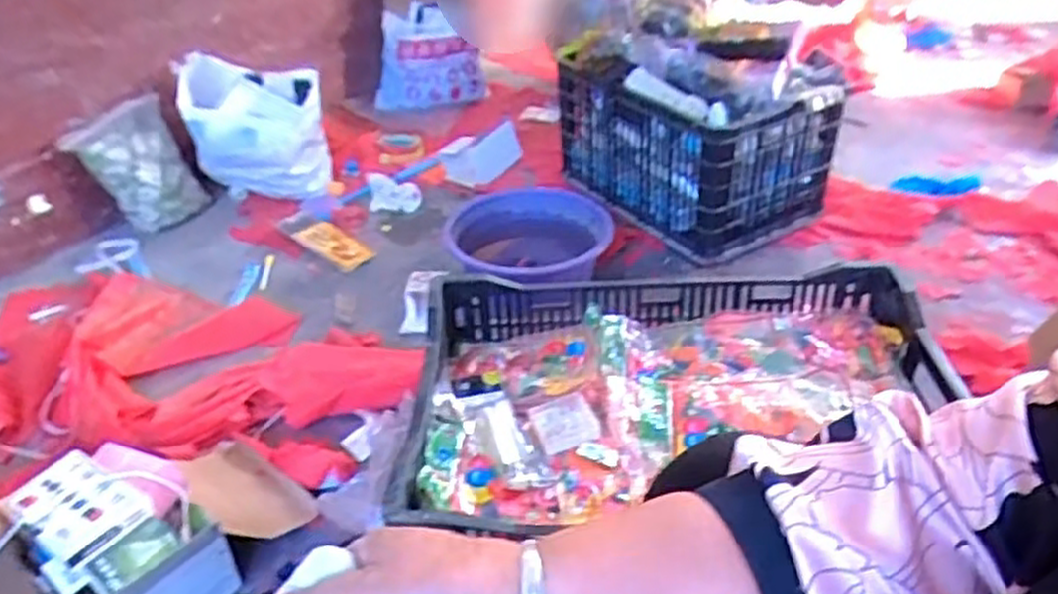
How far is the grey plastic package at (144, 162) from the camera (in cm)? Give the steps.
Opposite edges: (104, 113), (165, 228)
Real size ≈ 27.9 cm
Size in pixels = √((165 − 104)² + (228 − 113)²) = 130 px
Focal length ≈ 780 px
Distance = focal length × real size / size in pixels = 780 × 27.9 / 130 = 167.4 cm
